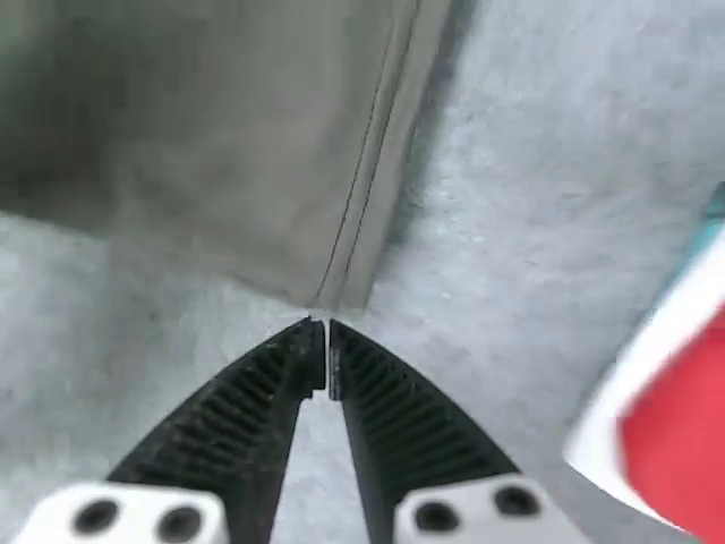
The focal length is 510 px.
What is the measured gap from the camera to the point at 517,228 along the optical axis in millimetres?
203

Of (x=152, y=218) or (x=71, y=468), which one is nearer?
(x=152, y=218)

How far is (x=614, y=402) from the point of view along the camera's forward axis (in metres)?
0.20

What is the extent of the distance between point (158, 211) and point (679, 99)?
0.20m

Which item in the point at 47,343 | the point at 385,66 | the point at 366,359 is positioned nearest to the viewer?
the point at 366,359

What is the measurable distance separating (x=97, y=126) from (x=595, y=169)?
190mm

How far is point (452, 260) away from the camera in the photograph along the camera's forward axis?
20.9 centimetres

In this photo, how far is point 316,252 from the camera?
210mm

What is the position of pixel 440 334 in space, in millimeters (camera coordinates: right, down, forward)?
(36, 29, 220)

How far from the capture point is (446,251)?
208mm

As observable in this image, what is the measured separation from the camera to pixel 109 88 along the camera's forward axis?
19.3 cm

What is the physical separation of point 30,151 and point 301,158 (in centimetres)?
10.6

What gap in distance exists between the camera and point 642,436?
184 mm

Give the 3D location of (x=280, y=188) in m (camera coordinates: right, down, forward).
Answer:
(-0.030, -0.031, 0.203)

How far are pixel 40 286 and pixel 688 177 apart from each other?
0.865ft

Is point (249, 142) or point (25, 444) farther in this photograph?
point (25, 444)

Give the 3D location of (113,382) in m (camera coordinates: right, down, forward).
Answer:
(-0.110, 0.052, 0.234)

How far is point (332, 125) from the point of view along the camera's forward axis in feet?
0.64

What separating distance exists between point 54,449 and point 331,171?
18.9 centimetres

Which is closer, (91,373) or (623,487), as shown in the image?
(623,487)

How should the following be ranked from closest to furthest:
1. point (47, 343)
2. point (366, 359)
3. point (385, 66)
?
point (366, 359)
point (385, 66)
point (47, 343)

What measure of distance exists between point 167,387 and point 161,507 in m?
0.17

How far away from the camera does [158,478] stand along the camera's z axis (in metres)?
0.08
